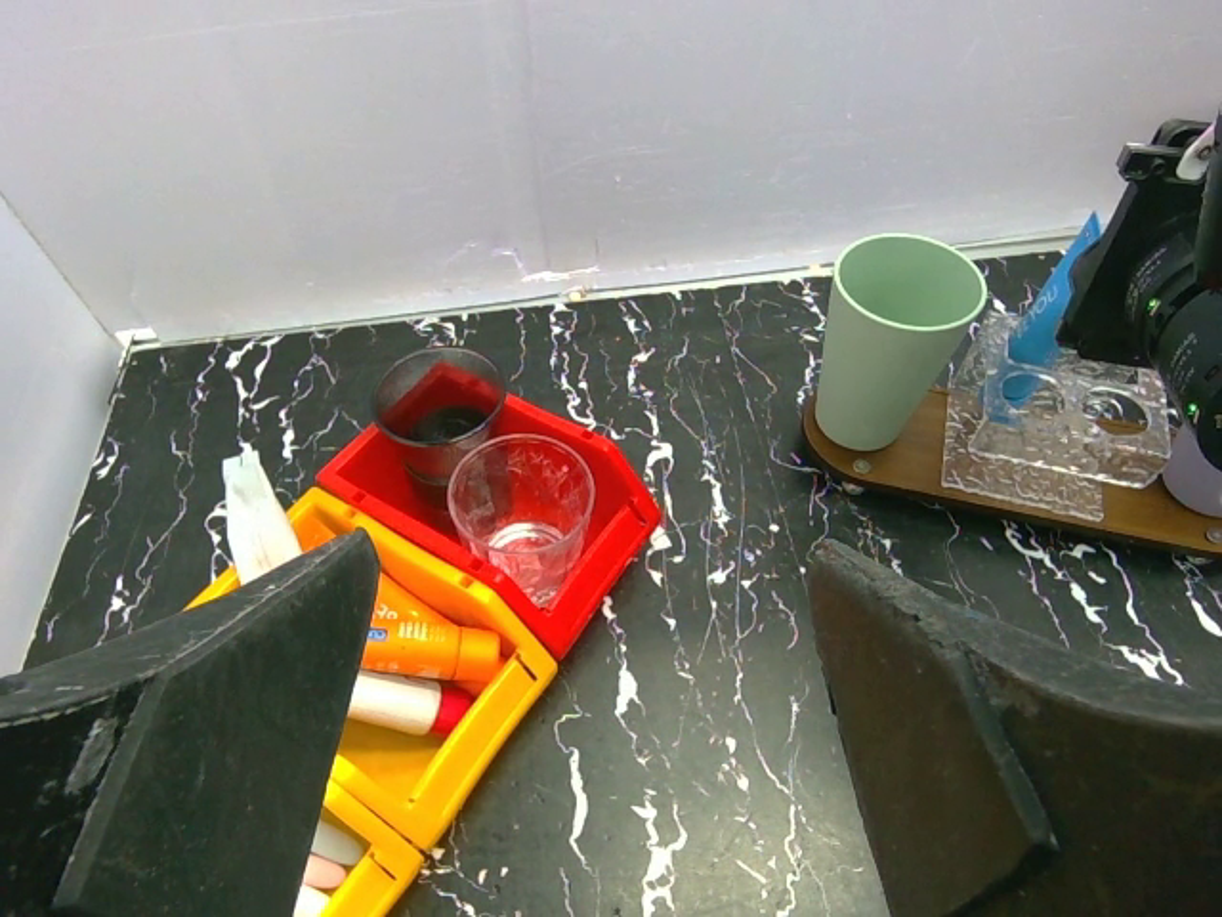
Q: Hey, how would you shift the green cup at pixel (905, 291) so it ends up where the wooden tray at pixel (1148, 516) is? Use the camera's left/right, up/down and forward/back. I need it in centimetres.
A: 15.9 cm right, 14.6 cm down, 0.1 cm back.
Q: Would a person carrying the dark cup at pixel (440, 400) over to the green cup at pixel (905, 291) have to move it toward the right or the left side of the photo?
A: Right.
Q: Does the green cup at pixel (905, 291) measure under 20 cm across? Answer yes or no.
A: Yes.
